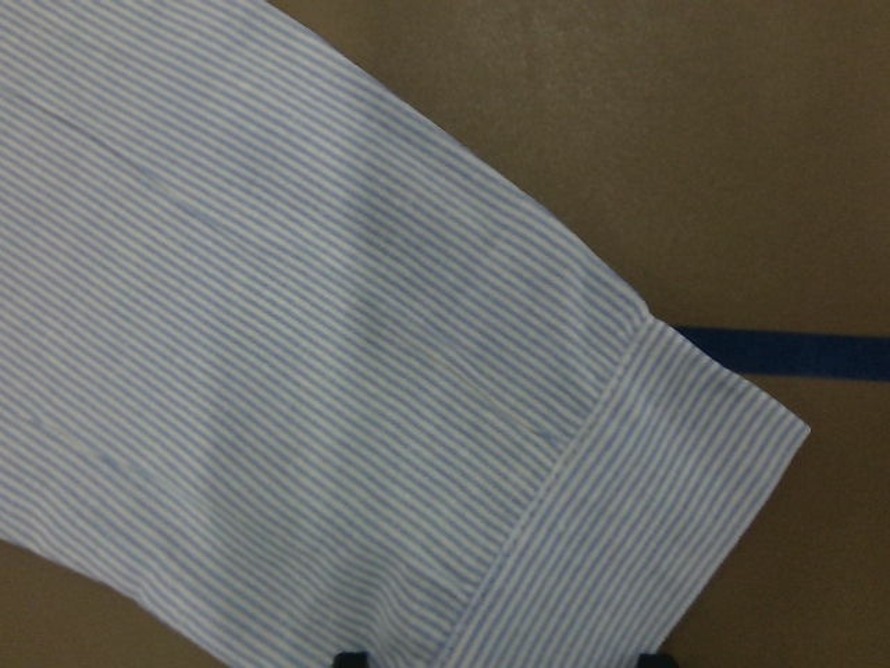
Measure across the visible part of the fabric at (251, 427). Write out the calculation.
Physical size ≈ 13.4 cm
Endpoints: (127, 594), (461, 148)
Apparent size = √((461 − 127)² + (594 − 148)²) = 557 px
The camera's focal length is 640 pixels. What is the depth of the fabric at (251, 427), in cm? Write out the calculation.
Distance from the camera = focal length × physical size ÷ apparent size = 640 × 13.4 ÷ 557 = 15.4 cm
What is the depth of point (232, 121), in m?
0.157
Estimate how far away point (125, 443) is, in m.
0.158
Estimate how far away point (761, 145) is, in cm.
14.6
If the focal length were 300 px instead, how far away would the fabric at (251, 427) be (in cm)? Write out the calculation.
Distance from the camera = focal length × physical size ÷ apparent size = 300 × 13.4 ÷ 557 = 7.2 cm
